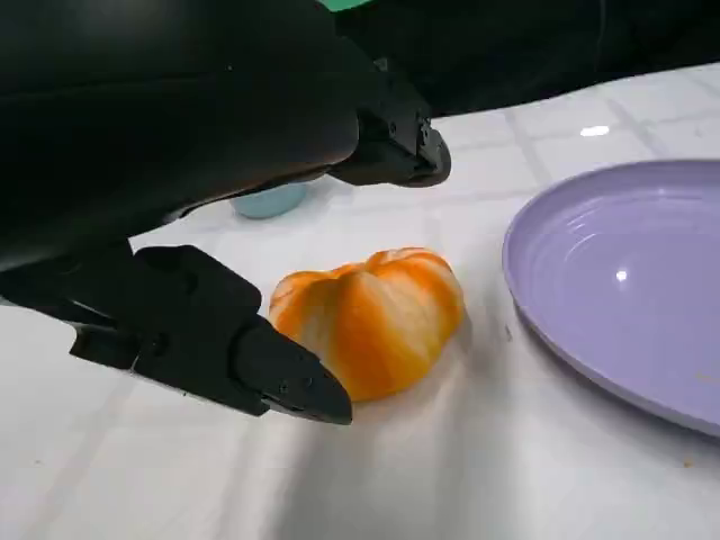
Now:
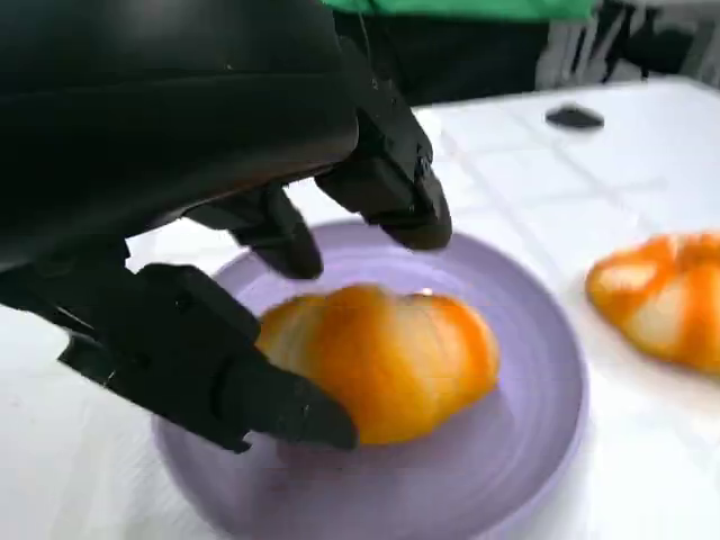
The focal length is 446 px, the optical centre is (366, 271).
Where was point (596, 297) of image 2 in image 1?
out of view
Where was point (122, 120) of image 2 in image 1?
on the gripper
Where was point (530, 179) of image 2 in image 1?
out of view
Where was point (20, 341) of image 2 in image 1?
[350, 259]
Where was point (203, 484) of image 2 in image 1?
[579, 371]
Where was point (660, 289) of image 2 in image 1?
out of view
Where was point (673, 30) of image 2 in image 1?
out of view
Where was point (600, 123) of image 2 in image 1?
out of view
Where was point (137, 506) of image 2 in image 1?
[503, 388]
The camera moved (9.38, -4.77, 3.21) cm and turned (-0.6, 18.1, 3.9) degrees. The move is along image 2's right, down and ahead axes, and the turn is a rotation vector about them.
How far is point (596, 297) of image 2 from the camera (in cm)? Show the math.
Same point in image 1: out of view, so can't triangulate
Estimated depth: about 24.3 cm
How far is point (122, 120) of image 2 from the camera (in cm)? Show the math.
Same point in image 1: it moves with the camera, so can't triangulate
Estimated depth: about 5.6 cm
